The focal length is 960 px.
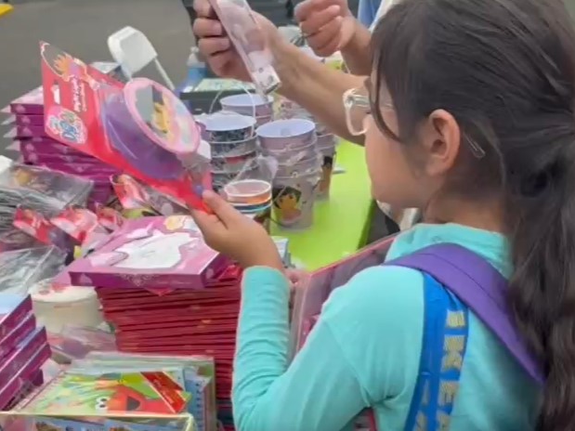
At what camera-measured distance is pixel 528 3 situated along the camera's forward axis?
104cm

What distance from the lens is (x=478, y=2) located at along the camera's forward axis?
1.03 meters

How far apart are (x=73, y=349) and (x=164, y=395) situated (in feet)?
1.13

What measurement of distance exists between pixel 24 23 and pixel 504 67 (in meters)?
8.19

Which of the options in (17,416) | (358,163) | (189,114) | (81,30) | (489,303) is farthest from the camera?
(81,30)

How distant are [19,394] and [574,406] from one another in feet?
2.58

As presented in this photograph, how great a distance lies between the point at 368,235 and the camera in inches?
84.3

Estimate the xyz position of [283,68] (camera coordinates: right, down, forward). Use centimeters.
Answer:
(-1, -29, 192)

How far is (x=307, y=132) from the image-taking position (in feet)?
6.77

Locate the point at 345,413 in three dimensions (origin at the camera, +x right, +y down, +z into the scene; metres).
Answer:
(0.06, 0.22, 1.06)

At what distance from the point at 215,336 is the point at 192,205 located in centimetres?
25

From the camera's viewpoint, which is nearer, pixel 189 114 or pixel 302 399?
pixel 302 399

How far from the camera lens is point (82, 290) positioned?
1.66 meters

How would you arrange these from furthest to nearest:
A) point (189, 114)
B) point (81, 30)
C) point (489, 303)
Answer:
point (81, 30), point (189, 114), point (489, 303)

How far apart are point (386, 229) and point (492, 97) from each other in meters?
1.80

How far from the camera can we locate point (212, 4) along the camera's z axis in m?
1.61

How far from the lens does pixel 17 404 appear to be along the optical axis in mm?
1374

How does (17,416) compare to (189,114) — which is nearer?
(17,416)

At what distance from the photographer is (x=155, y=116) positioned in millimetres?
1410

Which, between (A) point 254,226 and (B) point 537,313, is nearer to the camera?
(B) point 537,313

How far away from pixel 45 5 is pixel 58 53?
838cm

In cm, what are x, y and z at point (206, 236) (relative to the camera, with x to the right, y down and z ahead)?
(-11, 3, 134)

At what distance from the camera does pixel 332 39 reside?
1.96 m
